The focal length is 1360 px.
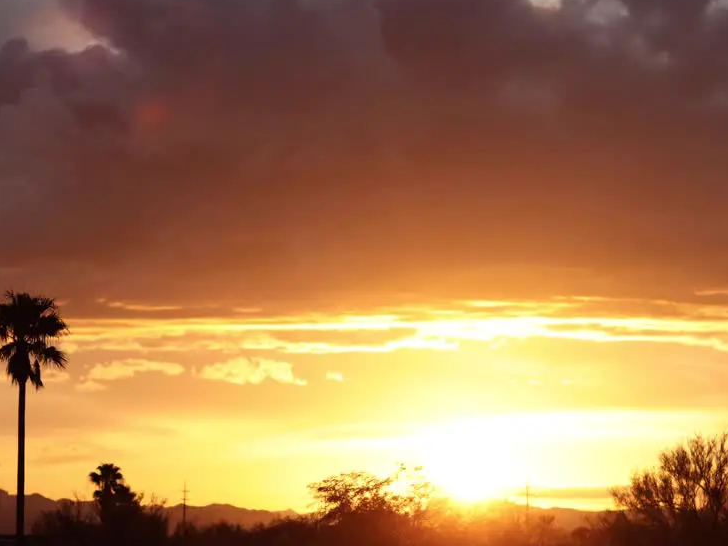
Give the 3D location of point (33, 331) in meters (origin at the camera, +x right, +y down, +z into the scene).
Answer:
(-17.56, 3.11, 71.63)

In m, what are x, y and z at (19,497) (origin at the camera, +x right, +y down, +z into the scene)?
(-17.41, 11.35, 68.02)

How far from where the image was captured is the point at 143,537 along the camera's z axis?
254 ft

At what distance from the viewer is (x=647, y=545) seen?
7140cm

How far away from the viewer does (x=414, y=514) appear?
226 ft

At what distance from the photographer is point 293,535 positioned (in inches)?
2631

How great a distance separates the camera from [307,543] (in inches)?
2563

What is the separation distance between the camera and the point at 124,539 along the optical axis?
75124 mm

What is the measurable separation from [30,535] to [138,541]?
6.10 metres

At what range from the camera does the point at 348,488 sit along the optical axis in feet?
223

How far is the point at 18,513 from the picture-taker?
69923 millimetres

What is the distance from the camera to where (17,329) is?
71.5m

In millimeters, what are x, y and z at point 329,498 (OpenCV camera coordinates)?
(-1740, 11326, 68294)
